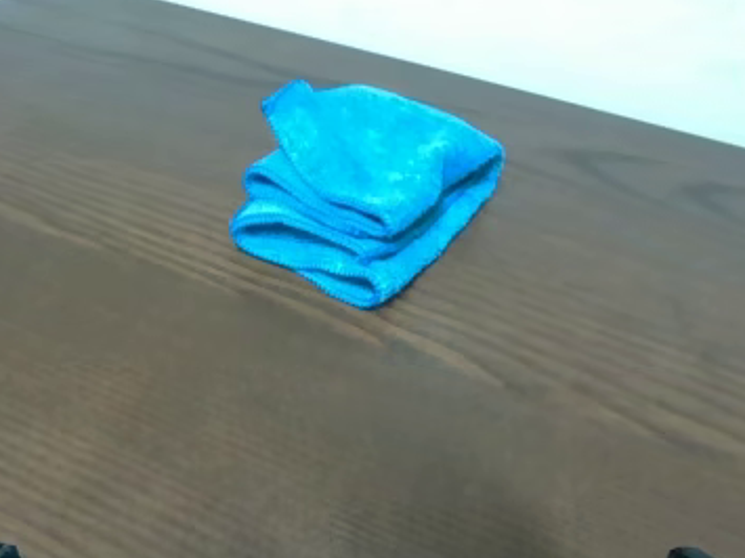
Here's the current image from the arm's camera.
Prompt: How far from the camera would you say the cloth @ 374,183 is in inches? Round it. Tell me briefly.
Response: Roughly 15 inches.

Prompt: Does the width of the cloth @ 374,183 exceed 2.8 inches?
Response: Yes.

